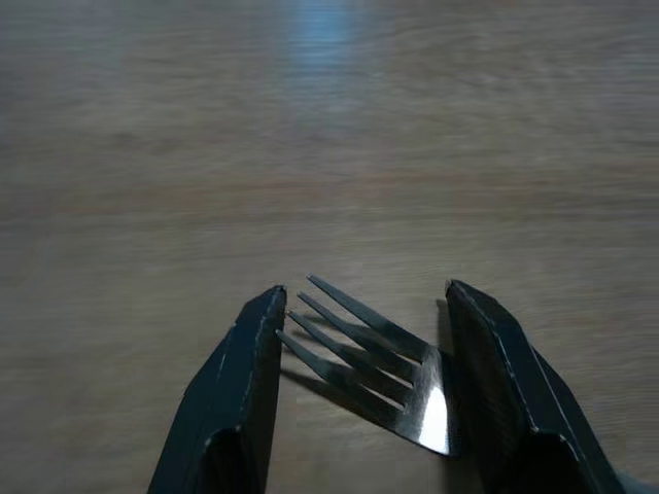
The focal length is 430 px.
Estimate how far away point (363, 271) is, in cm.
11.7
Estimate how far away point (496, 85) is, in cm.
16.5
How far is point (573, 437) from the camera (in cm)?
6.5
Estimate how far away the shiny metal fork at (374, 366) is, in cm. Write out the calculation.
Actual span: about 4.4 cm
Endpoints: (289, 316), (455, 415)
Apparent span = sqrt((455 - 289)^2 + (415 - 316)^2) = 193 px
Depth = focal length * actual span / apparent span = 430 * 4.4 / 193 = 9.8 cm
